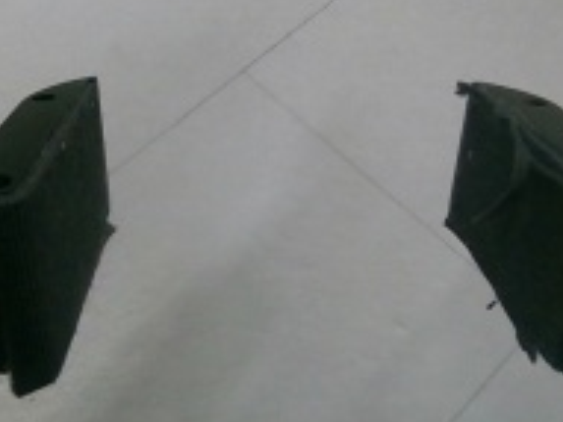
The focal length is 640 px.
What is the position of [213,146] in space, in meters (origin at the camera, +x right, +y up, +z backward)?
(-0.017, 0.016, -0.158)

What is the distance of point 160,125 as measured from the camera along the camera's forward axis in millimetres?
160

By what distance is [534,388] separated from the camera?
13.6cm

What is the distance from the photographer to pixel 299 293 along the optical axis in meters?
0.143

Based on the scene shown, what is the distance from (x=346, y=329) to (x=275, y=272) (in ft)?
0.065

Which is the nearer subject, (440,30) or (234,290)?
(234,290)

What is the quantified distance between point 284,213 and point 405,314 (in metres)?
0.035

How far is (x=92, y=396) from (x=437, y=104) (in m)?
0.108

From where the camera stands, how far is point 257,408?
132mm

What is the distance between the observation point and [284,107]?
6.43 inches

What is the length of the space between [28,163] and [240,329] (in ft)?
0.245

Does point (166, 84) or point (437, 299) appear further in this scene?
point (166, 84)

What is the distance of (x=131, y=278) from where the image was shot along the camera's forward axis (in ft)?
0.469

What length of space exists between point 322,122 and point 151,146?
0.142 feet

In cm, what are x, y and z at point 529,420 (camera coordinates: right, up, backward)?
(4.9, -4.2, -13.3)

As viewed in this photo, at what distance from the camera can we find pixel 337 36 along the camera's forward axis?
0.173 m

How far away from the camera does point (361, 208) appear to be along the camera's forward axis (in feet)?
0.499

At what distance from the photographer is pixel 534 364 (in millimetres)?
138

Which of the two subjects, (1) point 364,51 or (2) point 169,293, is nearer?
(2) point 169,293

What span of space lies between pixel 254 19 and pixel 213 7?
0.013 m

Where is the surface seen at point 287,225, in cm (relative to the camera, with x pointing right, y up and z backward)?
(0.1, -0.3, -15.0)
